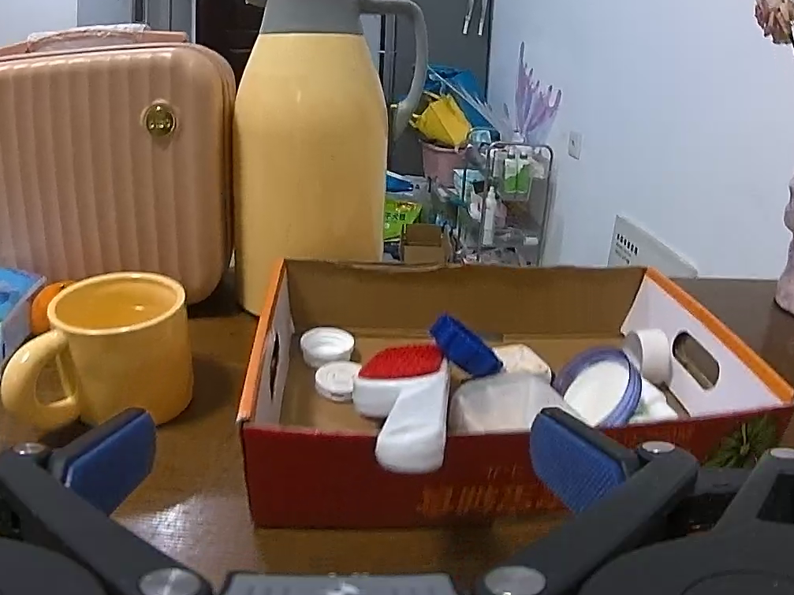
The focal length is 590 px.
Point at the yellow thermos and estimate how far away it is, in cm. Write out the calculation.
Location: (312, 145)
Endpoints: (233, 127), (393, 141)
Apparent span = √((393 − 233)² + (141 − 127)²) = 161 px
Physical span ≈ 14.2 cm
Distance = focal length × physical span / apparent span = 590 × 14.2 / 161 = 52.0 cm
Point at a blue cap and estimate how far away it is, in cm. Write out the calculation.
Location: (466, 346)
Endpoints: (435, 322), (491, 375)
Apparent span = √((491 − 435)² + (375 − 322)²) = 77 px
Physical span ≈ 5.0 cm
Distance = focal length × physical span / apparent span = 590 × 5.0 / 77 = 38.3 cm
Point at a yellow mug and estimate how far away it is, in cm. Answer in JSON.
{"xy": [115, 350], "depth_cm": 33.8}
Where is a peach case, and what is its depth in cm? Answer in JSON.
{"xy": [72, 165], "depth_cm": 45.9}
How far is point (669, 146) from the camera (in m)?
1.26
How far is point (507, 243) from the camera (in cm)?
217.0
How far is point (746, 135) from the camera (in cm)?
96.0
